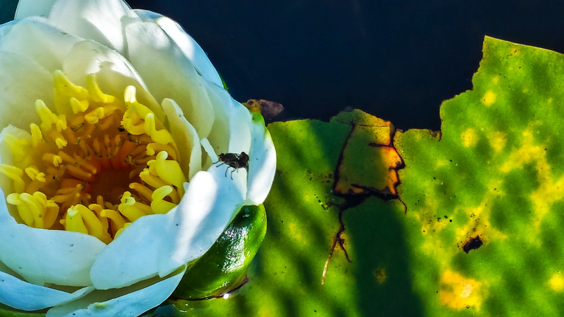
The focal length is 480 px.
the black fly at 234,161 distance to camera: 109 mm.
